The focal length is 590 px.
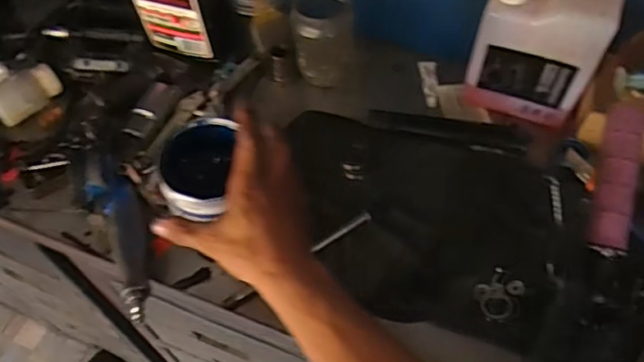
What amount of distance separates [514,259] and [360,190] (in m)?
0.178

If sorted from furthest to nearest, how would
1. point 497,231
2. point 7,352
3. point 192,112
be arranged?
point 7,352
point 192,112
point 497,231

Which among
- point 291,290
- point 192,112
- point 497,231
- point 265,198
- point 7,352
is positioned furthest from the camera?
point 7,352

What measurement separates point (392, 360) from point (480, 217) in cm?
28.7

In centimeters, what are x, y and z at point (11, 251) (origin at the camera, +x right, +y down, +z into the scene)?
(-49.7, 11.3, 92.8)

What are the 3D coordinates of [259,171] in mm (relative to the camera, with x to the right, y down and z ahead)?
(-55, -9, 519)

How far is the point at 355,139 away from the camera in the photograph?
0.701m

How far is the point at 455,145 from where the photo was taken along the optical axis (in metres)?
0.695

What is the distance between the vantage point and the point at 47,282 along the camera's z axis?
1.013 m

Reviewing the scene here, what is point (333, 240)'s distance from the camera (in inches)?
24.54

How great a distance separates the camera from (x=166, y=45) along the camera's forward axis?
754 mm

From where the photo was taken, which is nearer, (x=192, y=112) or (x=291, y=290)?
(x=291, y=290)

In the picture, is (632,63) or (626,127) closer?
(626,127)

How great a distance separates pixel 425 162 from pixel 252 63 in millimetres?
258

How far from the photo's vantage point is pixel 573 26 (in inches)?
22.22

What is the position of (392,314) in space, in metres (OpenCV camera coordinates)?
(0.069, 0.131, 0.577)

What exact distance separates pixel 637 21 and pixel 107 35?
0.627 meters

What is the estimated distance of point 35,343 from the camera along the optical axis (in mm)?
1463

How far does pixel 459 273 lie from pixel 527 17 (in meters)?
0.266

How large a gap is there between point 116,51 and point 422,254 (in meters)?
0.465

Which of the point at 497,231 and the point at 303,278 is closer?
the point at 303,278

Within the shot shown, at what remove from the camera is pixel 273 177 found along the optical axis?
1.724 feet

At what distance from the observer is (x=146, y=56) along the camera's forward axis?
75.2cm
